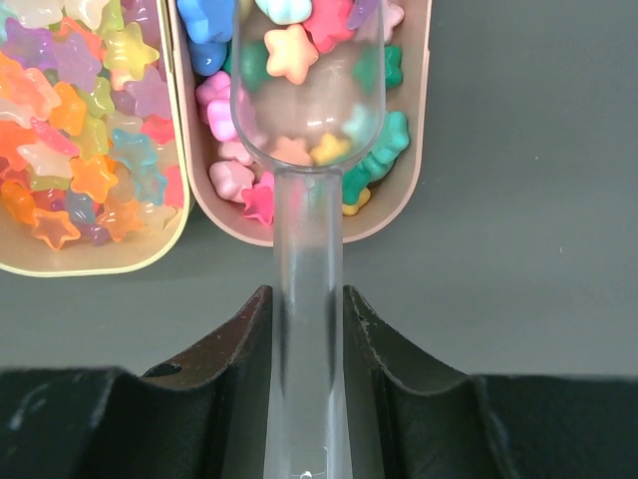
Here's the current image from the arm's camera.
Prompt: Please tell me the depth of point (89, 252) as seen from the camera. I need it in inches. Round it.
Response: around 7 inches

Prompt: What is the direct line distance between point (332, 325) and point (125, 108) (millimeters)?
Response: around 131 millimeters

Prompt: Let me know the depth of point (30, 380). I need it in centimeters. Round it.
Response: around 3 centimeters

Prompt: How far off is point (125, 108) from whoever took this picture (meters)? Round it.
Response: around 0.17 meters

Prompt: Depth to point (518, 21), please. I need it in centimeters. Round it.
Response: around 20 centimeters

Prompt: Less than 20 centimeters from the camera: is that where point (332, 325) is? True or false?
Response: true

